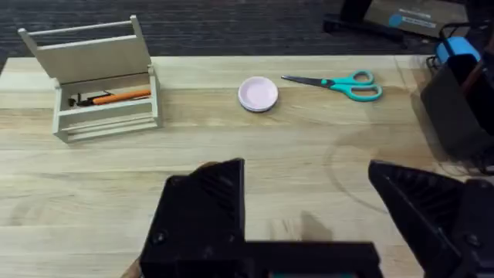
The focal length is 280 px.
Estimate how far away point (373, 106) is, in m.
0.582
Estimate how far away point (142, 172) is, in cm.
51.5
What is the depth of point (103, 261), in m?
0.449
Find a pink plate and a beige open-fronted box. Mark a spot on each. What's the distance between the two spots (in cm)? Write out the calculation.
Pink plate: pixel (258, 89), depth ≈ 58.8 cm
Beige open-fronted box: pixel (93, 66), depth ≈ 52.7 cm
Difference across the image ≈ 31.3 cm
Depth difference = 58.8 − 52.7 = 6.1 cm
Straight-line distance = √(difference across the image² + depth difference²) = √(31.3² + 6.1²) = 31.9 cm
